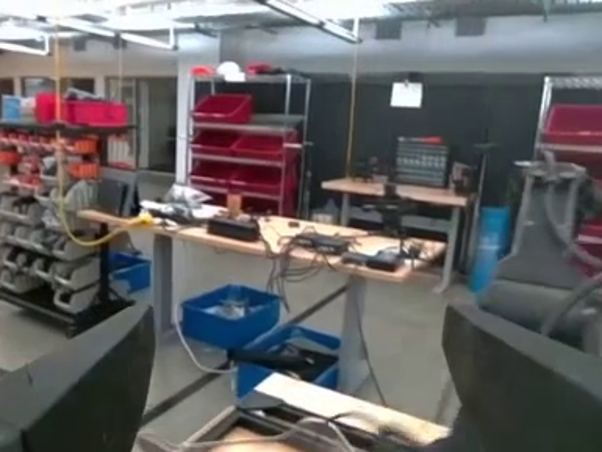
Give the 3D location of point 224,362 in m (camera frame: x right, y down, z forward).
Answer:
(-0.430, 0.757, 2.767)

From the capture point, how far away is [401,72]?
4.819m

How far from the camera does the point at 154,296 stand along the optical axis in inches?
118.37

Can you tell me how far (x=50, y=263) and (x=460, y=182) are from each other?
3216mm

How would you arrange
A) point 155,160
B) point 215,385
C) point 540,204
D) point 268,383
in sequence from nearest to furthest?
point 540,204 → point 268,383 → point 215,385 → point 155,160

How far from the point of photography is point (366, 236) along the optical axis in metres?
2.389

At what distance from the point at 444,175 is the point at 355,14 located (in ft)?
5.788

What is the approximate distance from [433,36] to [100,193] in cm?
344.1

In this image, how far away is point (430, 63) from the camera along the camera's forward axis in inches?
186.95

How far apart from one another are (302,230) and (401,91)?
2.710 m

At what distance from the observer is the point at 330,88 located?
503.8 centimetres

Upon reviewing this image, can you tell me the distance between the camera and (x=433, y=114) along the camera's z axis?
15.074 ft

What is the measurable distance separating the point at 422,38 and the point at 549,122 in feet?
4.720

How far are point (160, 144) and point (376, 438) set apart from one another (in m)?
5.231

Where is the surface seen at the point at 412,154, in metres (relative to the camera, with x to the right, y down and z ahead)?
(0.977, -0.638, 4.640)

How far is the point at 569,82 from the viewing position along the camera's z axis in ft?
13.058

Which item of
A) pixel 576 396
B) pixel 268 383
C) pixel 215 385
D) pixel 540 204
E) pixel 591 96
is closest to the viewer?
pixel 576 396

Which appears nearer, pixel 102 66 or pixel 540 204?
pixel 540 204

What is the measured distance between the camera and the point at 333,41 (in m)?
5.029

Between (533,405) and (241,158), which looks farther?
(241,158)

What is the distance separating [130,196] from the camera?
8.349ft

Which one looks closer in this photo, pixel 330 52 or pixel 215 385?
pixel 215 385

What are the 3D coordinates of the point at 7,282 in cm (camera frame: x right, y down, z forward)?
(-188.6, 36.0, 307.2)
